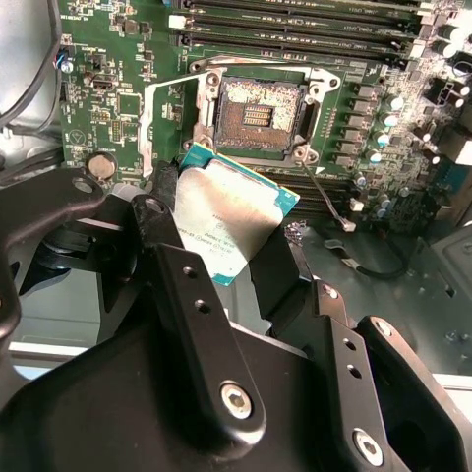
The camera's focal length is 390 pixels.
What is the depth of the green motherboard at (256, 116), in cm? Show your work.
Real size ≈ 28.6 cm
Edge pixels: (62, 116), (460, 116)
Apparent size = 460 - 62 = 398 px
Depth = focal length * real size / apparent size = 390 * 28.6 / 398 = 28.0 cm
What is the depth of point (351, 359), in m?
0.088
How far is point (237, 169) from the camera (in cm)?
13.6
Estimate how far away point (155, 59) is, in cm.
25.9
